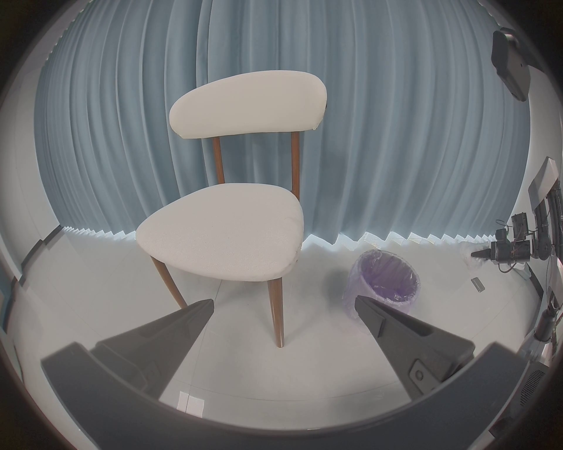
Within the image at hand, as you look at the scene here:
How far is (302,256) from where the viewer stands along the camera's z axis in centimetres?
82.9

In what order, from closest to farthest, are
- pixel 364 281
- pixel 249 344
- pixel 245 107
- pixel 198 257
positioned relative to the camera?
pixel 198 257 < pixel 245 107 < pixel 364 281 < pixel 249 344

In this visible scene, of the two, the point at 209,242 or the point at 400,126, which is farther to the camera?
the point at 400,126

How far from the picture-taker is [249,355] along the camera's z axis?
429 mm

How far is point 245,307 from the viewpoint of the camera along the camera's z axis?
23.14 inches

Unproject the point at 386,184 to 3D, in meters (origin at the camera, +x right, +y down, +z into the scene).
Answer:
(0.564, -0.225, 0.707)

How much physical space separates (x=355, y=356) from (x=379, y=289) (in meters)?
0.281

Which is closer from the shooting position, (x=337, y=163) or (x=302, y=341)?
(x=302, y=341)

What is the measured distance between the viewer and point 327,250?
2.805 ft

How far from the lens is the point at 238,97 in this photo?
0.336 meters

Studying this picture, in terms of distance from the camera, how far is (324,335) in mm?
483

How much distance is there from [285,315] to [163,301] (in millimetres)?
558

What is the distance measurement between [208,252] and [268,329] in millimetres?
451

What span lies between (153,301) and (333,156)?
1.068 meters

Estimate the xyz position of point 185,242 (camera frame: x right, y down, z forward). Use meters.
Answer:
(-0.182, 0.031, 0.257)

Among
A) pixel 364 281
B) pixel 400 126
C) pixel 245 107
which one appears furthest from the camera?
pixel 400 126

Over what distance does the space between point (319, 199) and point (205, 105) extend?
655 millimetres

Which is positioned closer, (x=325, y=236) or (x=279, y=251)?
(x=279, y=251)

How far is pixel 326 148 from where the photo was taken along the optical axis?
0.638 metres

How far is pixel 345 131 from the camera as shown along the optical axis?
0.534 metres

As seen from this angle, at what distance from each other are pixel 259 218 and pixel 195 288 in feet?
1.861

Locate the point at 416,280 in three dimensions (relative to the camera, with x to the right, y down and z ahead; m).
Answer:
(0.441, 0.180, 0.379)

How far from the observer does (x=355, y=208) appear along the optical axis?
0.781 m
